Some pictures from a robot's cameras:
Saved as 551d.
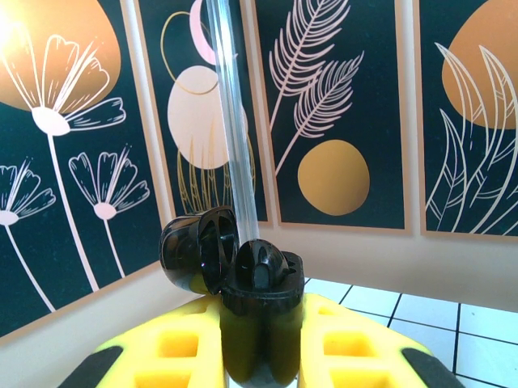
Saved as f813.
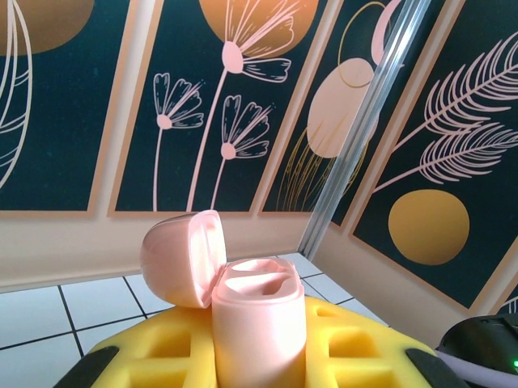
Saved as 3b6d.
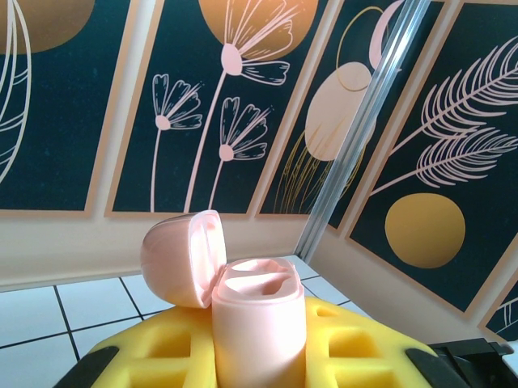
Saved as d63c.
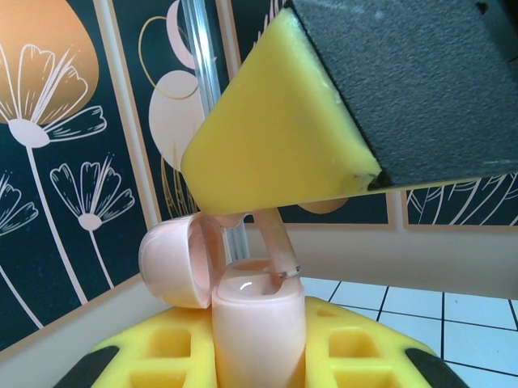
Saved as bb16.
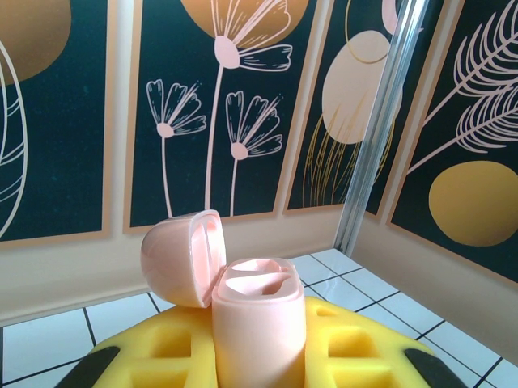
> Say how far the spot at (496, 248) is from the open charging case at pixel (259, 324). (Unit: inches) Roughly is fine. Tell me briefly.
Roughly 29 inches.
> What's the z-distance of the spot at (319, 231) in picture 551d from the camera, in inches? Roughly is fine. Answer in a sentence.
It's 32 inches away.
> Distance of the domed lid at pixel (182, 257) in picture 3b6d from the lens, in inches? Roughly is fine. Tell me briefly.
About 3 inches.
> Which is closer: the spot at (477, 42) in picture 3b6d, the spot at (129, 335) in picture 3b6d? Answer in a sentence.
Pretty sure it's the spot at (129, 335) in picture 3b6d.
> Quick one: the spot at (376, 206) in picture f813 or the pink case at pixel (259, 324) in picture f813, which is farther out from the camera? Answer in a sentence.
It's the spot at (376, 206) in picture f813.
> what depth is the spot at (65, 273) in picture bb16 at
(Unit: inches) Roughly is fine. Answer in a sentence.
The depth is 19 inches.
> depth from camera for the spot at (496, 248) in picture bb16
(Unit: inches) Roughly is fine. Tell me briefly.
Estimated at 25 inches.
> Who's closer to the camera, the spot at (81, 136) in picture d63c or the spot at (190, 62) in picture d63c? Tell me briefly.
Should be the spot at (81, 136) in picture d63c.
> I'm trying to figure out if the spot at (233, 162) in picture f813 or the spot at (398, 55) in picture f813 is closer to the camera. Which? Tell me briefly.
Looks like the spot at (233, 162) in picture f813.
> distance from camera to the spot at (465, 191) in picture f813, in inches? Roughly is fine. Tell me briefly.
Around 27 inches.
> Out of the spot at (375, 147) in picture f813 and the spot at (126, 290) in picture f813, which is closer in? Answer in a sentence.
It's the spot at (126, 290) in picture f813.
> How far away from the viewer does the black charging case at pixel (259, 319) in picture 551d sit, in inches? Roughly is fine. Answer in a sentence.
I'd estimate 3 inches.
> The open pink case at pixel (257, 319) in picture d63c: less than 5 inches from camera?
yes
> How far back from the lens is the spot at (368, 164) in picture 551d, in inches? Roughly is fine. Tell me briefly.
About 28 inches.
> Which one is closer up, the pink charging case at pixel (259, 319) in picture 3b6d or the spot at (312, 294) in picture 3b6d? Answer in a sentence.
The pink charging case at pixel (259, 319) in picture 3b6d is nearer the lens.
